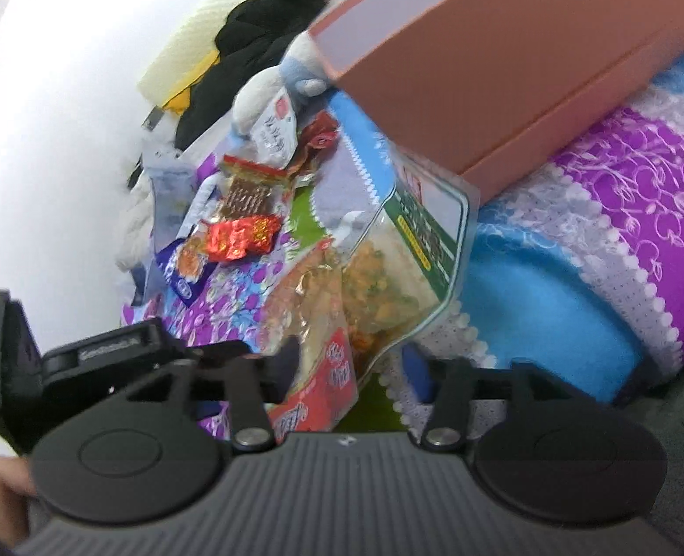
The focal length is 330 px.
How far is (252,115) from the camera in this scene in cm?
44.1

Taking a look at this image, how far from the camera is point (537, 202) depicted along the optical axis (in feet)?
0.513

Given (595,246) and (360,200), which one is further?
(360,200)

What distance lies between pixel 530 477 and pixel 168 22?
7.368ft

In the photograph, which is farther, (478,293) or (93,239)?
(93,239)

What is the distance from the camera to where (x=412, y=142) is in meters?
0.151

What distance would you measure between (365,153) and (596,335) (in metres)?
0.265

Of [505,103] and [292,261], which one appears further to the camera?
[292,261]

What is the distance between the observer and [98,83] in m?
1.372

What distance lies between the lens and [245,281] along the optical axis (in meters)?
0.353

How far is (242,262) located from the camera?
390 millimetres

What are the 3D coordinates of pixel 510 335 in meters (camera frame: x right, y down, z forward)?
(0.082, 0.029, 0.142)

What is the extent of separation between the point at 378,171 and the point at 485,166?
13.1 centimetres

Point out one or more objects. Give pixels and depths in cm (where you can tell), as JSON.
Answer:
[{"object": "red-trimmed pack", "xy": [326, 380]}, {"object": "pink box", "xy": [453, 82], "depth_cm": 12.6}, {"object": "green-labelled pack", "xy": [400, 266]}]

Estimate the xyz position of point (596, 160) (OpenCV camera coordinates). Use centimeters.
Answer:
(14.4, -6.5, 13.3)

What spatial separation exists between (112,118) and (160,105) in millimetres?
411

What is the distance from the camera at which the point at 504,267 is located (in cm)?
15.6

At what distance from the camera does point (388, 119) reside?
141 mm
